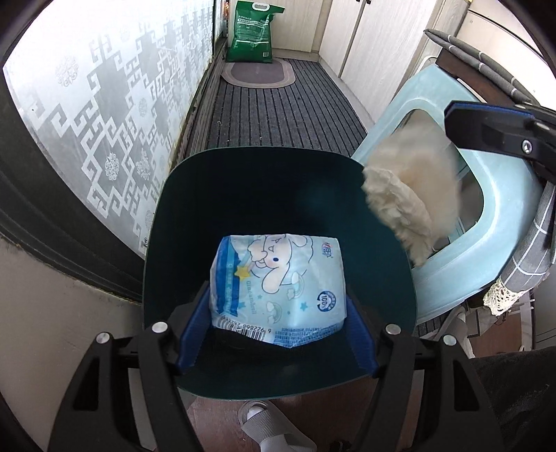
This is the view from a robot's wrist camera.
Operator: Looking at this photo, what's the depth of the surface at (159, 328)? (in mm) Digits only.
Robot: 71
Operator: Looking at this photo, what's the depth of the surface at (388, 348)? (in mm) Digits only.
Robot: 65
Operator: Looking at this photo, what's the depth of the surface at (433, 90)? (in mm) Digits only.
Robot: 157
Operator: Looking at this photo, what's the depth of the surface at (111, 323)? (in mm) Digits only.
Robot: 99
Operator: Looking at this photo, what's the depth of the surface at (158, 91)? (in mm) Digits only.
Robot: 245
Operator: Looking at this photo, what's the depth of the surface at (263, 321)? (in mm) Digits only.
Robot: 101
